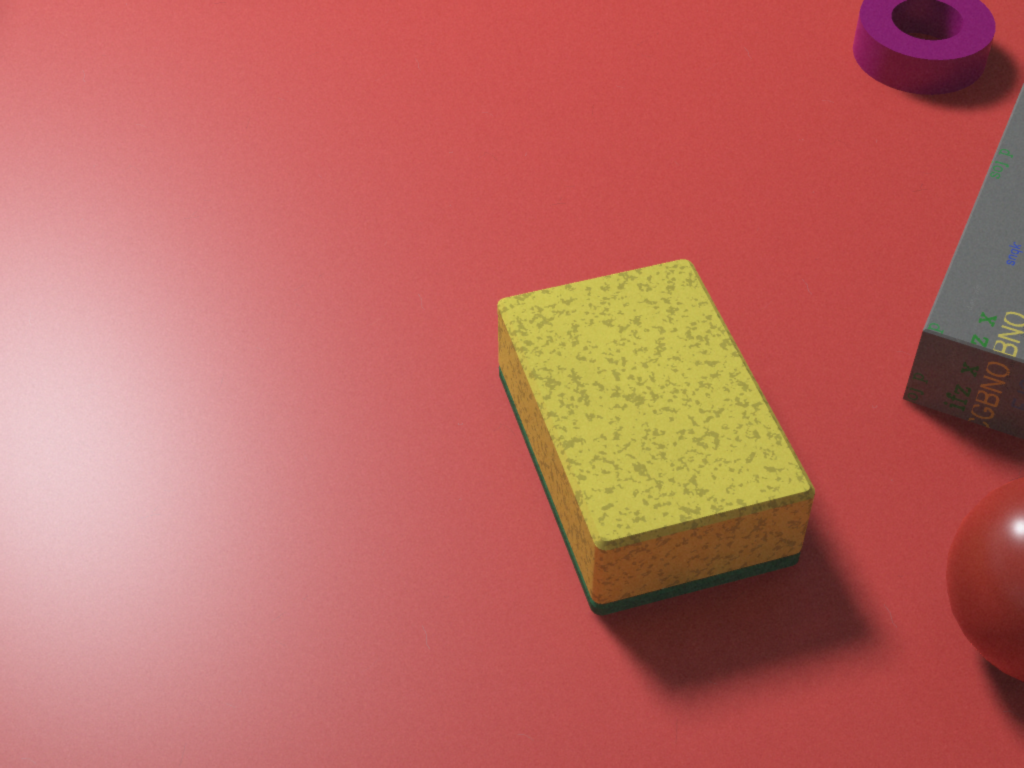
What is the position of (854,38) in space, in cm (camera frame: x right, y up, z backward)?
(15.7, 15.9, -68.7)

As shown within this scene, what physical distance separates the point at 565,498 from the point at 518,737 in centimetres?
7.9

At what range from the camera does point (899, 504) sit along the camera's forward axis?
0.52m

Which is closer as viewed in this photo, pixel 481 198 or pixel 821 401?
pixel 821 401

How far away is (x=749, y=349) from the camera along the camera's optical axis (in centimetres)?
56.7

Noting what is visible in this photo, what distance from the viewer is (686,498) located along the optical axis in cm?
47.1

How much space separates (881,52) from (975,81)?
4.7 cm

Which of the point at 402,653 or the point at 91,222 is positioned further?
the point at 91,222

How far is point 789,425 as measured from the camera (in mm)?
542

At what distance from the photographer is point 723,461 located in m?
0.48

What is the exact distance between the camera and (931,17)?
690 millimetres

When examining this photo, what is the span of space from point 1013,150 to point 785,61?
135 mm

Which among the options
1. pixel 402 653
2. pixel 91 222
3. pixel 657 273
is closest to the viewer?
pixel 402 653

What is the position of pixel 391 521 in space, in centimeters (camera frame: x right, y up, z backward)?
(-4.2, -4.7, -51.5)

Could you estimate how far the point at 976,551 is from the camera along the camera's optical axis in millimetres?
450

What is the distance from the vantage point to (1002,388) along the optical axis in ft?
1.72

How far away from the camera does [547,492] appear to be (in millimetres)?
517

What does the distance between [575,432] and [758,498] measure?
6.3 centimetres

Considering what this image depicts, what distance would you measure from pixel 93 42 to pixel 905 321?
391 mm

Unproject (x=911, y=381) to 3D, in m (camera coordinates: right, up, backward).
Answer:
(0.145, 0.001, -0.541)

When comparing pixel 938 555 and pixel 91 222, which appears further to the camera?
pixel 91 222

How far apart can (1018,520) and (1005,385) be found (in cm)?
9.1

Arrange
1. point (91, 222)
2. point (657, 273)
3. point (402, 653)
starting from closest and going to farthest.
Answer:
point (402, 653)
point (657, 273)
point (91, 222)
